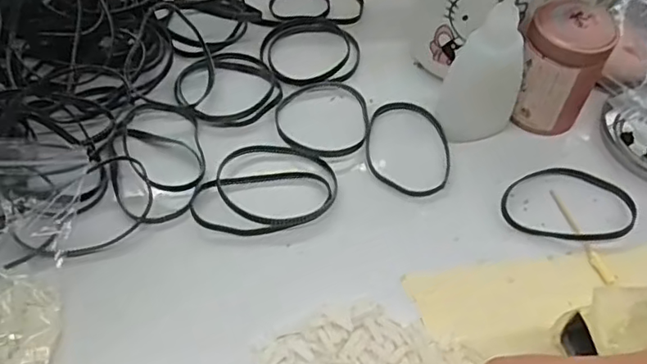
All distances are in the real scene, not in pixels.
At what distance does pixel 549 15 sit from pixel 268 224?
0.19 metres

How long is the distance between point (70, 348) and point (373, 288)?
0.456 ft

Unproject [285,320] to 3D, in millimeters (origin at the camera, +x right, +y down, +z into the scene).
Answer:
(-18, 64, 267)

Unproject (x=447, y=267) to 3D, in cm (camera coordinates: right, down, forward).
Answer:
(6.2, 4.3, 29.0)

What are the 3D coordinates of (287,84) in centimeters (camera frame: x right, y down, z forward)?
(-2.3, -6.1, 36.2)

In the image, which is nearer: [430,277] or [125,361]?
[125,361]

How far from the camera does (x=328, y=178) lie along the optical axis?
0.32 metres

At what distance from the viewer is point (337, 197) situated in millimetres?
311

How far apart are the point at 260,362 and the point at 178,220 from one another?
87 millimetres

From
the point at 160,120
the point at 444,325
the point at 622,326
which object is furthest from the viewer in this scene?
the point at 160,120

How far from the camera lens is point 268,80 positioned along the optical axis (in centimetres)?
36.2

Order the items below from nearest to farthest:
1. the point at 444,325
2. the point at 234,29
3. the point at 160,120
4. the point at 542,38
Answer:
the point at 444,325 < the point at 542,38 < the point at 160,120 < the point at 234,29

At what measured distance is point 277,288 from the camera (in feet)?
0.91

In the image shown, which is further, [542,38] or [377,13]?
[377,13]

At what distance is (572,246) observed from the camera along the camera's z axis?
29.7 cm

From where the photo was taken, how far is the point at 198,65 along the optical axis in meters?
0.37

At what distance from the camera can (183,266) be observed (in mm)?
283

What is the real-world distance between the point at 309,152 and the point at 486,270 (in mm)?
114

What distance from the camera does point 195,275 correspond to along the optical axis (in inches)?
11.06

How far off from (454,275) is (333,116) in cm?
12.2

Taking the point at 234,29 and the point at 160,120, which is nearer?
the point at 160,120

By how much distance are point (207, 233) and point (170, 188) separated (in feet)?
0.11

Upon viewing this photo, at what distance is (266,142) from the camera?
328mm
